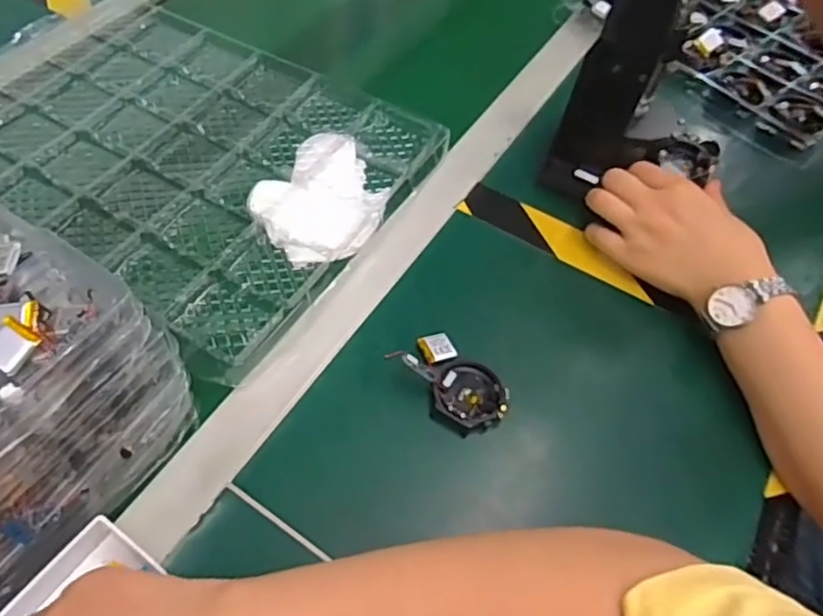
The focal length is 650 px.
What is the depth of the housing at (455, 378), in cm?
45.4
